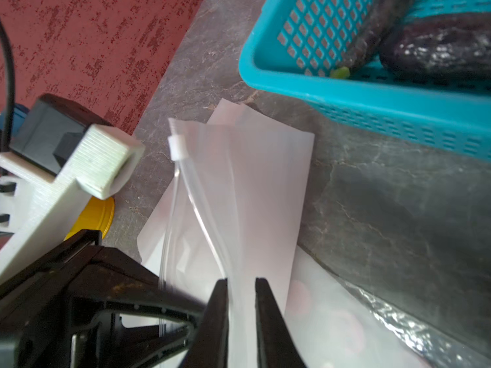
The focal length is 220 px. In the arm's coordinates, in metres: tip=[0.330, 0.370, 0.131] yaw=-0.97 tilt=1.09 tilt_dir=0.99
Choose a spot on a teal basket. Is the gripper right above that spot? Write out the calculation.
Teal basket: pixel (374, 96)
Where the gripper would land: (243, 293)
Gap right in the image ≈ 0.068 m
Gap up in the image ≈ 0.075 m
Image right, in the arm's axes = (cos(yaw), sin(yaw)) = (cos(-0.97), sin(-0.97)) = (0.565, -0.825)
Image up, in the arm's axes = (-sin(yaw), cos(yaw)) = (0.825, 0.565)
Move = gap right × image right + gap up × image up = 0.068 × (0.565, -0.825) + 0.075 × (0.825, 0.565) = (0.100, -0.014) m
New position = tip + move = (0.330, 0.370) + (0.100, -0.014) = (0.430, 0.356) m
Length of the move = √(0.100² + (-0.014)²) = 0.101 m
Lined up (within 0.02 m)? 0.101 ≥ 0.02, so no
